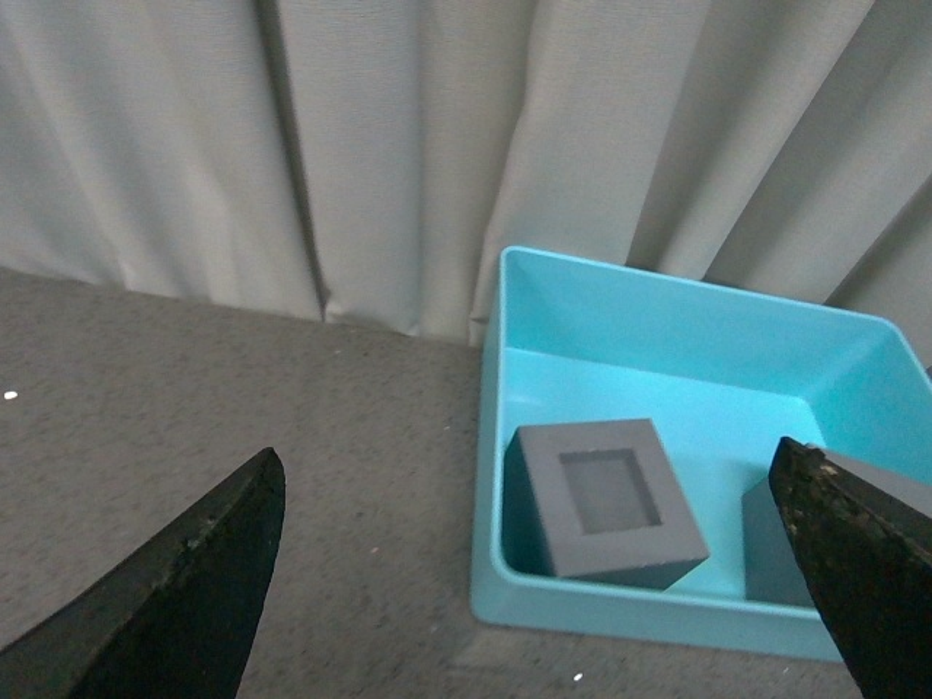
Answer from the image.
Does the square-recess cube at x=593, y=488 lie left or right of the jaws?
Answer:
right
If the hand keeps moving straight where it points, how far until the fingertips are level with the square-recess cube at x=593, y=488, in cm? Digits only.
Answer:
17.3
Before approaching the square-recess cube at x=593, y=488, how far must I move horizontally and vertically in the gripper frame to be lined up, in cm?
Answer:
right 6.4, then down 16.5
